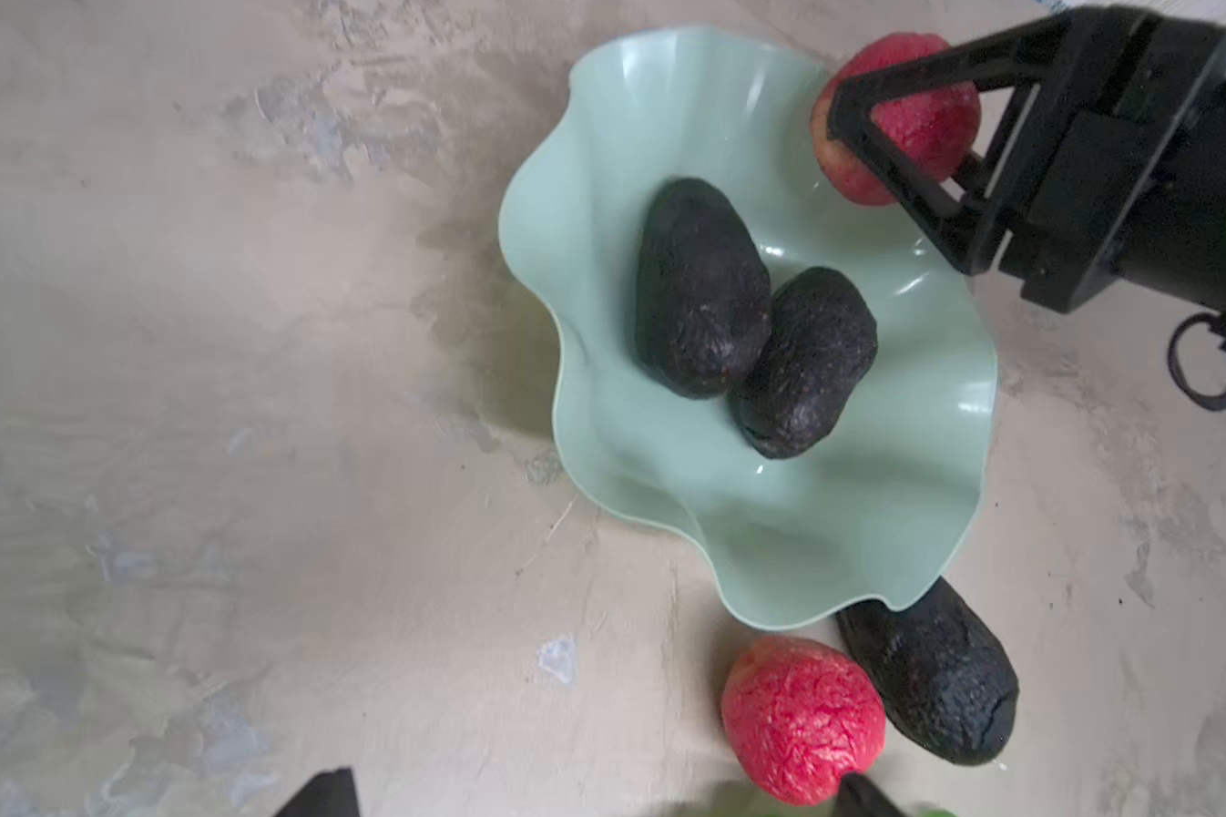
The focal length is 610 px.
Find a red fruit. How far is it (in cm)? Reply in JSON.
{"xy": [802, 709], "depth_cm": 22.1}
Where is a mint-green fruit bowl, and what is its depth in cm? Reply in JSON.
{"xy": [838, 526], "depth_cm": 27.2}
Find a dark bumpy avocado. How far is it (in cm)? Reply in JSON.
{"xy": [699, 271], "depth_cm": 23.9}
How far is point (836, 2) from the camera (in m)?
0.400
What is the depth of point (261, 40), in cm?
23.6
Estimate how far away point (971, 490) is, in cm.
26.3
